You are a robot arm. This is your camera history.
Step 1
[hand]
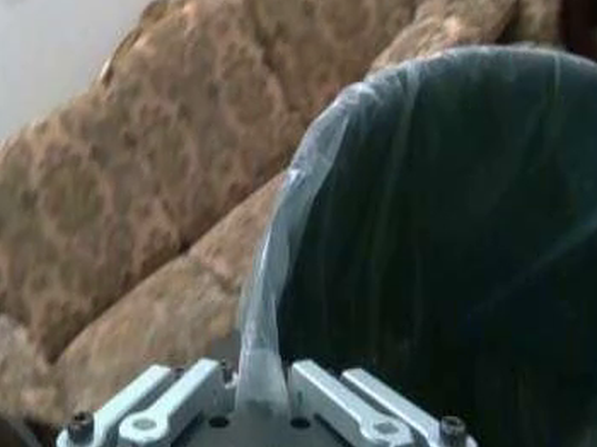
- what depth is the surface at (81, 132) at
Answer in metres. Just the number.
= 1.75
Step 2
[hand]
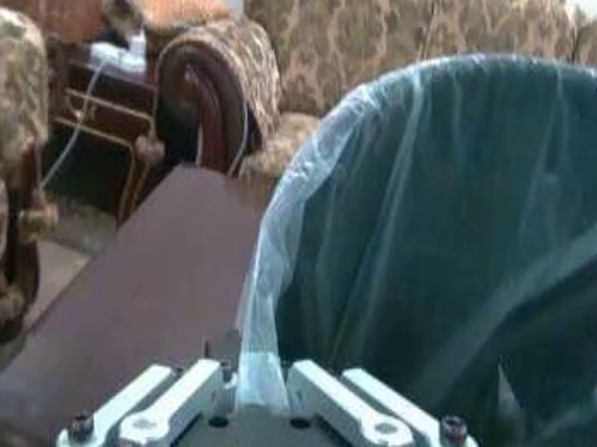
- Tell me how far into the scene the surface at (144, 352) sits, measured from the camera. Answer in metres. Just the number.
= 0.76
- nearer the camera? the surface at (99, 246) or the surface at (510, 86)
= surface at (510, 86)
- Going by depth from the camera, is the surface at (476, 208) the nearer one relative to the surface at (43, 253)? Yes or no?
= Yes
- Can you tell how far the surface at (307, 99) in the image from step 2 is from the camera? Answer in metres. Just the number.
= 2.25
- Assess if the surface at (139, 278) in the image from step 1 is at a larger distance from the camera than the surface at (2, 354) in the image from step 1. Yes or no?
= Yes
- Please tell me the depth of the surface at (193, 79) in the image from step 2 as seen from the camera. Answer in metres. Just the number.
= 1.73
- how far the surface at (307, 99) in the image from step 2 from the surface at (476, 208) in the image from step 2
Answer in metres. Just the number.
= 1.99
